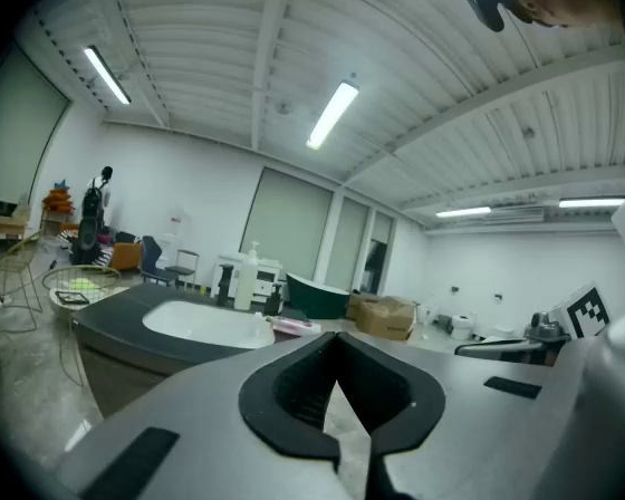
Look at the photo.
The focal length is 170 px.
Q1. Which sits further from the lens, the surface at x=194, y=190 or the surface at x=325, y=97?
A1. The surface at x=194, y=190.

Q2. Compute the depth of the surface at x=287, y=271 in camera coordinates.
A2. 3.43 m.

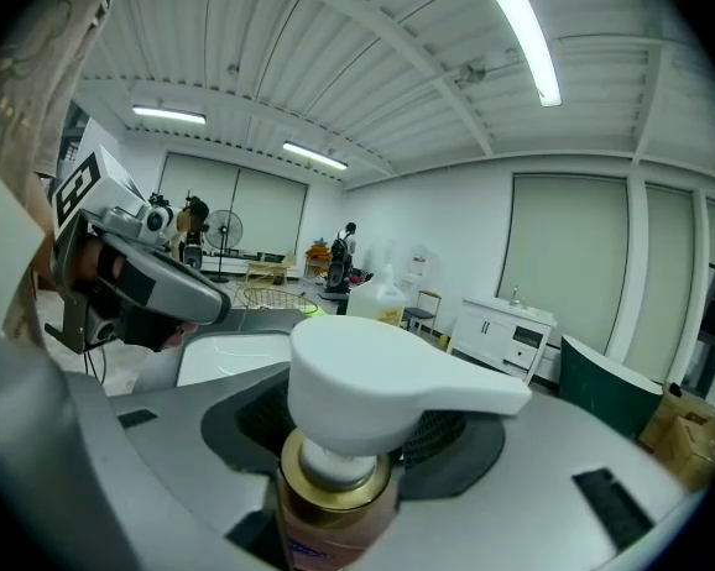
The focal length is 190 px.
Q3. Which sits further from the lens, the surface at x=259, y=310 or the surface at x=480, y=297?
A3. The surface at x=480, y=297.

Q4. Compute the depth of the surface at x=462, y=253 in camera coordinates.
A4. 2.55 m.

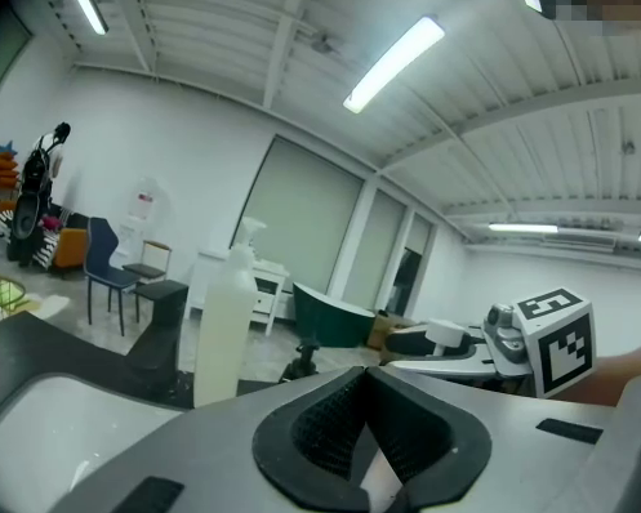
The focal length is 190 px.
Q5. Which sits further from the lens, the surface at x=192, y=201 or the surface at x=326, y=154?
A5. The surface at x=326, y=154.

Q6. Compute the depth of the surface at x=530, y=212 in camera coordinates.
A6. 1.84 m.

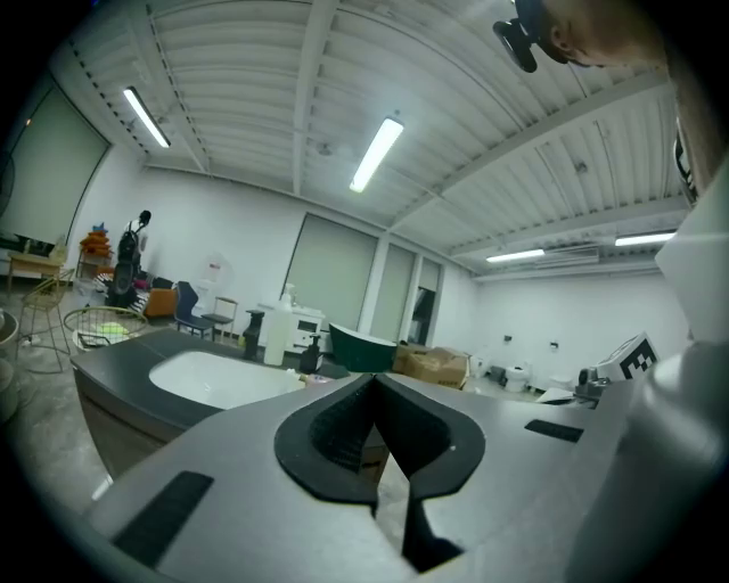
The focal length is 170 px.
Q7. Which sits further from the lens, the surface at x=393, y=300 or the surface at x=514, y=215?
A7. The surface at x=393, y=300.

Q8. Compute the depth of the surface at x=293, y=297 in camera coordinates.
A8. 2.98 m.

